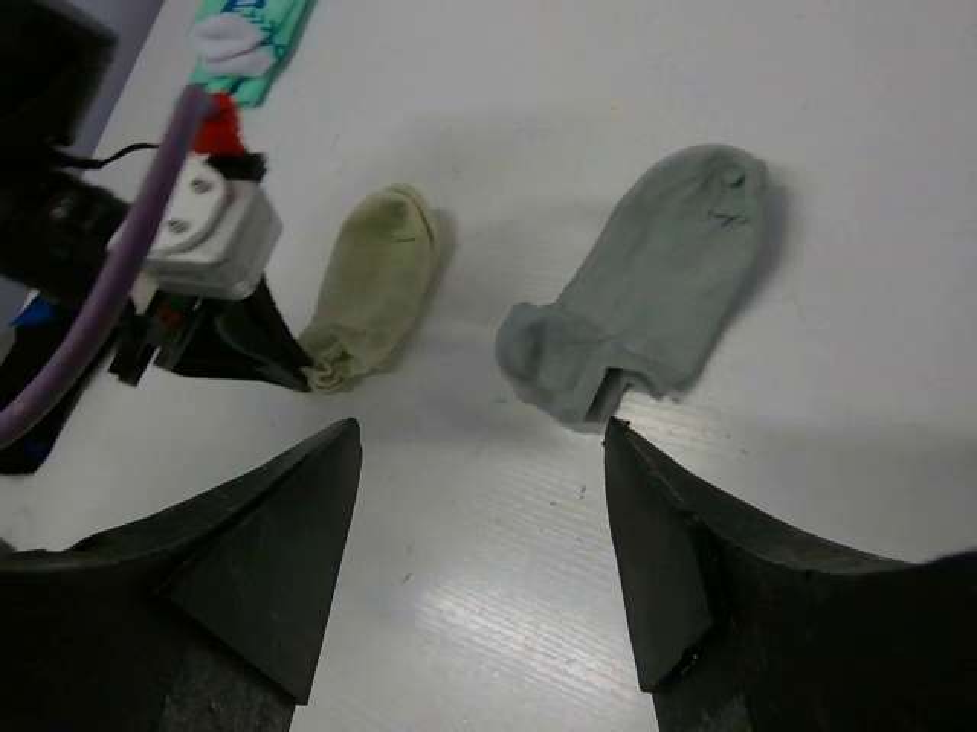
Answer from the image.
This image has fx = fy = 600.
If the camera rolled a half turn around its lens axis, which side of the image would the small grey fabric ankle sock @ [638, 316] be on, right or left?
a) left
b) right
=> a
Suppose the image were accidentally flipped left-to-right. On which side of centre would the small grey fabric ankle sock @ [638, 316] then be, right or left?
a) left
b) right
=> a
